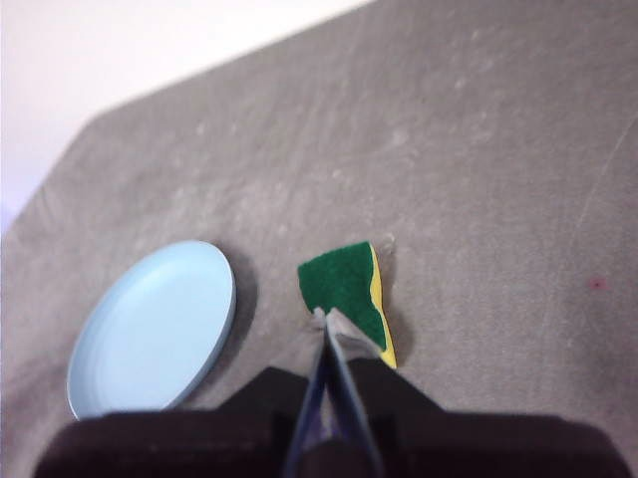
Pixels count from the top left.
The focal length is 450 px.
What distance is the surface at (x=592, y=367) from the camera at?
A) 10.6 inches B) 27.1 inches C) 16.9 inches D) 43.2 inches
A) 10.6 inches

What distance is the surface at (x=116, y=316) from the camera at?
A) 10.6 inches B) 19.5 inches
B) 19.5 inches

What distance is the surface at (x=277, y=42) from the camera at?
A) 76.1 inches B) 19.4 inches C) 30.6 inches D) 48.3 inches
C) 30.6 inches

